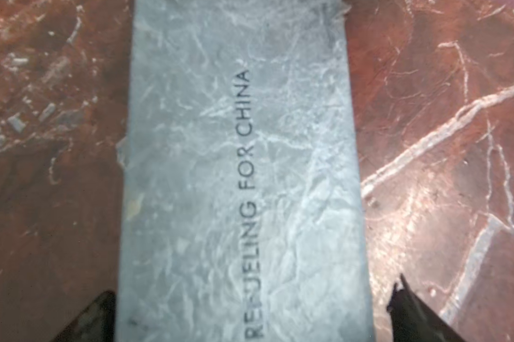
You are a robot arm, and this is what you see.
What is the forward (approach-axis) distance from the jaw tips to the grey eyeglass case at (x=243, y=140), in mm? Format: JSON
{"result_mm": 14}
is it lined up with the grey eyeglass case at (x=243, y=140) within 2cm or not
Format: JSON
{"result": false}
